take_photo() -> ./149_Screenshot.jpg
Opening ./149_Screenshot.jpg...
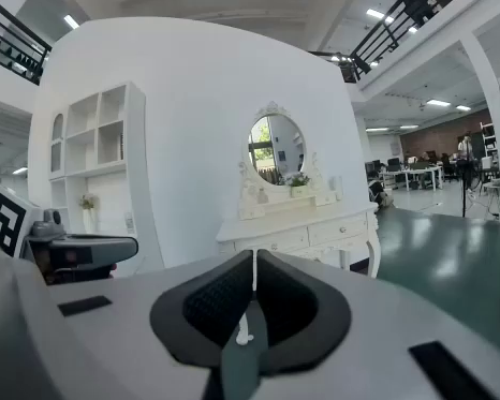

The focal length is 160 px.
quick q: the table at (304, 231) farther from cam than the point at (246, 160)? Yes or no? No.
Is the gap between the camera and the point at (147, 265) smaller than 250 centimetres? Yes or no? Yes.
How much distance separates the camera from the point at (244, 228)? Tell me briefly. Close to 94.9 centimetres.
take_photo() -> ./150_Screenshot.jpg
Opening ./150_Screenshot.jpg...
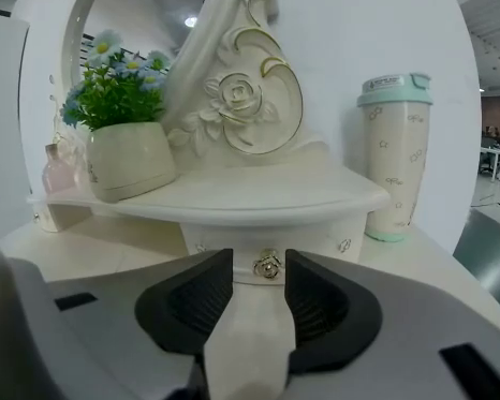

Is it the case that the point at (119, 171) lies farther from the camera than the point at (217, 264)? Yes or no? Yes.
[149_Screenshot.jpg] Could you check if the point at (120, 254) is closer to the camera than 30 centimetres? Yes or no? Yes.
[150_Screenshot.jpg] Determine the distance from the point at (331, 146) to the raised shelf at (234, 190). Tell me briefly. roughly 17.6 centimetres
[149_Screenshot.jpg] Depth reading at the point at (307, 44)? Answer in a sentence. Its depth is about 328.6 centimetres.
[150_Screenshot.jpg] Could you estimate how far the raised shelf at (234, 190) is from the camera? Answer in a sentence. It's 14.6 centimetres away.
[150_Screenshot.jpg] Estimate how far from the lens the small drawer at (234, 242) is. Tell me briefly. 14.1 centimetres.
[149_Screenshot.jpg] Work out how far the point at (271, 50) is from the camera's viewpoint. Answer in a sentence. It's about 108.9 centimetres away.
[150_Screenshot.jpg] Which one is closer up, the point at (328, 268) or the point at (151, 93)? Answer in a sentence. The nearer one is the point at (328, 268).
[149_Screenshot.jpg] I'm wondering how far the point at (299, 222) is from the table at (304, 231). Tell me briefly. Best guess: 6.1 centimetres.
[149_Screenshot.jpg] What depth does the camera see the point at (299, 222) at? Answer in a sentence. The point at (299, 222) sits about 86.0 centimetres away.
